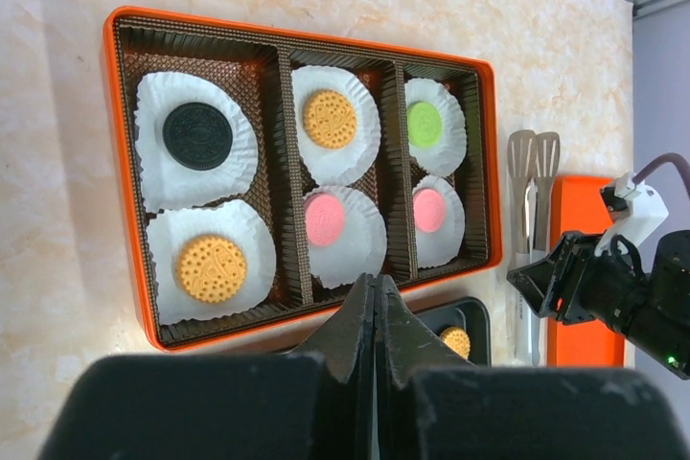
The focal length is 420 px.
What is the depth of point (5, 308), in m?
0.243
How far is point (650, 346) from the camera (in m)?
0.354
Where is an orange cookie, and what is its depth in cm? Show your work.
Location: (211, 265)
Edges: (176, 269), (245, 269)
Size in the image = 245 − 176 = 69 px
Actual size ≈ 4.7 cm
Distance from the camera = focal length × actual size / size in the image = 420 × 4.7 / 69 = 28.6 cm
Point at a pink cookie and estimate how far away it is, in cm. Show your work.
Location: (324, 208)
Edges: (324, 194), (324, 245)
Size in the image = 245 − 194 = 51 px
Actual size ≈ 4.3 cm
Distance from the camera = focal length × actual size / size in the image = 420 × 4.3 / 51 = 35.4 cm
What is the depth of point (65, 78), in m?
0.256
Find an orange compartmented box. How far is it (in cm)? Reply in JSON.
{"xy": [244, 57], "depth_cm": 30.1}
